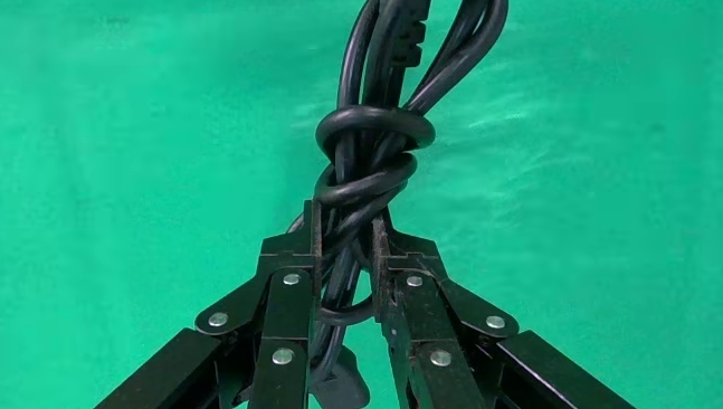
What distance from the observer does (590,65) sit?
0.830ft

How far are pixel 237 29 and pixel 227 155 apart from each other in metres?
0.07

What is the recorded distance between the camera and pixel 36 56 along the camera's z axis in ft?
0.88

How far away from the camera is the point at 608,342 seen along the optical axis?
296 mm

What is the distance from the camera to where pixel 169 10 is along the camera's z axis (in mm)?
256

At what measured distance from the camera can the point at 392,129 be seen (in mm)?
141

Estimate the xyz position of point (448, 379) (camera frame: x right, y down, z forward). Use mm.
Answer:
(16, 33, 91)

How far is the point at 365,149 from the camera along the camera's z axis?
14.9cm

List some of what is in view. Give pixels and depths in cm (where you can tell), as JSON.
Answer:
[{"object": "green cloth", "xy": [67, 144], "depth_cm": 28.2}, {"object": "power cord", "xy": [377, 132]}]

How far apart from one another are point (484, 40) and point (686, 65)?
16.9 centimetres

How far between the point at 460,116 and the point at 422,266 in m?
0.14

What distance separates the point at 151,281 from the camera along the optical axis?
0.31 metres

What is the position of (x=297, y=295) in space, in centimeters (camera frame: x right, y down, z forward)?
(-1.5, 2.2, 11.5)

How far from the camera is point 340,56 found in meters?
0.26

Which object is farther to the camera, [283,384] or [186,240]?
[186,240]

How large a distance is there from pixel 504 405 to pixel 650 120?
20.9 cm

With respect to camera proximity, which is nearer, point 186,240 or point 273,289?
point 273,289
